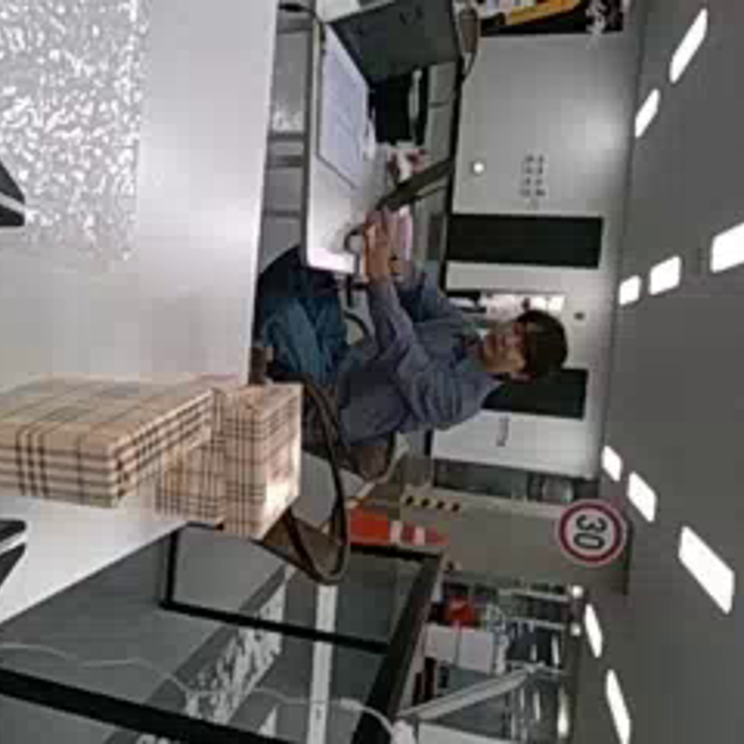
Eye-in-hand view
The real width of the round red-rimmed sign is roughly 43cm.
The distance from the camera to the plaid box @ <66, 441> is 29cm.
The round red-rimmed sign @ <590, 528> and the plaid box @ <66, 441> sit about 489cm from each other.
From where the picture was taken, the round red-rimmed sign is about 461cm away.
